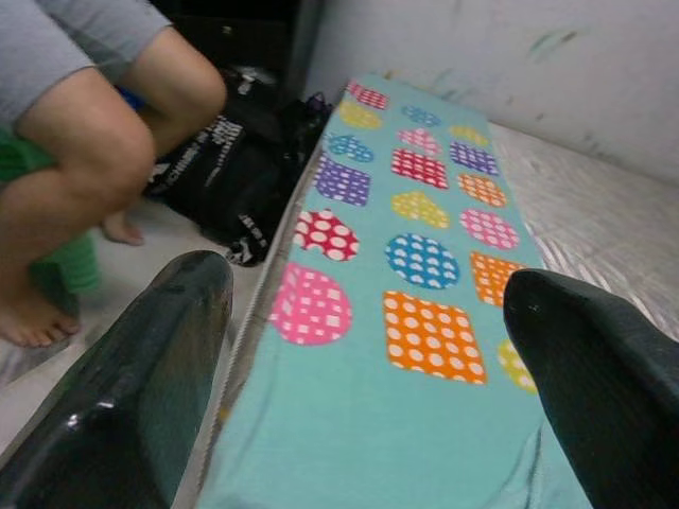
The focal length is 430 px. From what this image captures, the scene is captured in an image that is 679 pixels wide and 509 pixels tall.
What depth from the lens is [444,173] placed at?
1006mm

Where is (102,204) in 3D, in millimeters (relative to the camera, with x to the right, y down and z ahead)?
(-362, -76, 640)

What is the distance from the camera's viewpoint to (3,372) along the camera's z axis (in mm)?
789

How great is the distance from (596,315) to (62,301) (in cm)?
107.3

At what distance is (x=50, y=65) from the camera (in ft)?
1.880

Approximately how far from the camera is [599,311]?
0.072 m

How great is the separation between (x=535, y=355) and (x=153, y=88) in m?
0.886

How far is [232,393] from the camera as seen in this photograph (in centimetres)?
44.3

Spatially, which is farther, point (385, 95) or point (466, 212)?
point (385, 95)

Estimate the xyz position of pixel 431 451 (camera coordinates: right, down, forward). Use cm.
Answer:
(8.9, 20.2, 44.2)

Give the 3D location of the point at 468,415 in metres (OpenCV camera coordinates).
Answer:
(0.142, 0.184, 0.493)

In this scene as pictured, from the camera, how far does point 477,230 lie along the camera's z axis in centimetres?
84.9

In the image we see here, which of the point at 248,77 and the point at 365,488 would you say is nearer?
the point at 365,488

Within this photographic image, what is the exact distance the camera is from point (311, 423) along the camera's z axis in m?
0.429

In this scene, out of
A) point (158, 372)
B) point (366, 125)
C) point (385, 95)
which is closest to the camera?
point (158, 372)

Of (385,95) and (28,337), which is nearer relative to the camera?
(28,337)

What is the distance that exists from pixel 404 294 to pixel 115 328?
22.89 inches

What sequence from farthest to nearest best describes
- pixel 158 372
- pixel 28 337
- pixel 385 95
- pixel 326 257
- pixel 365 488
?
pixel 385 95 > pixel 28 337 > pixel 326 257 > pixel 365 488 > pixel 158 372

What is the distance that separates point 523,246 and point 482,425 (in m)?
0.467

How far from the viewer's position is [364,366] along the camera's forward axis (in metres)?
0.507

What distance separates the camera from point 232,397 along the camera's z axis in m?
0.436

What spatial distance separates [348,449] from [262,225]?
81.8 cm

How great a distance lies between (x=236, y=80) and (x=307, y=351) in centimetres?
89.1
